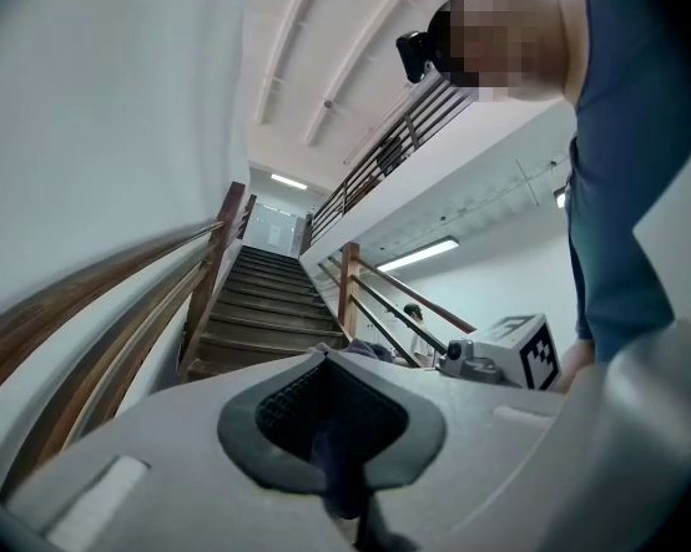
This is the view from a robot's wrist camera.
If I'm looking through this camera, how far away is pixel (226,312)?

135.8 centimetres

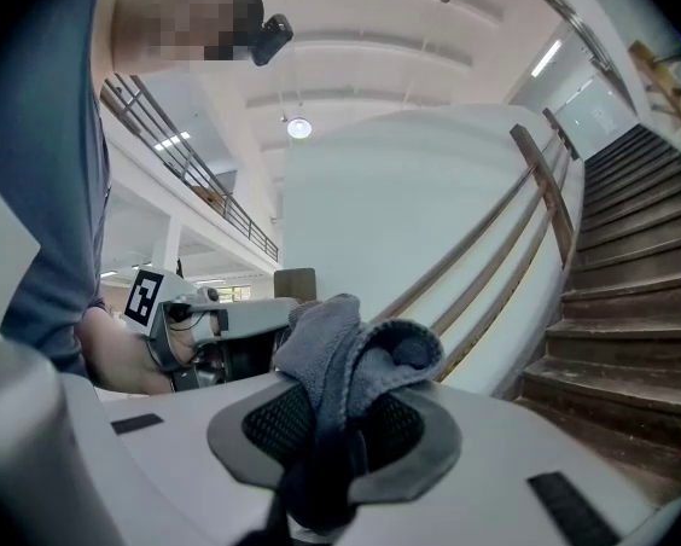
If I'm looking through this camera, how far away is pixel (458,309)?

69.6 centimetres

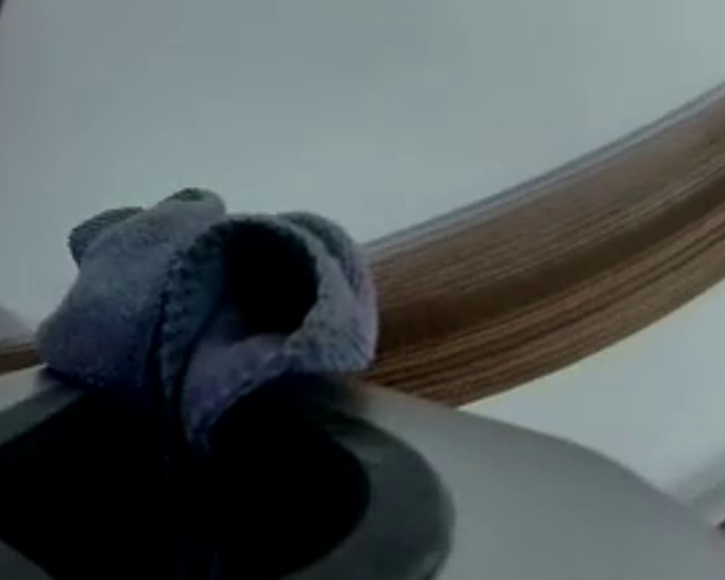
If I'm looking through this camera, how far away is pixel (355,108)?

19.1 centimetres

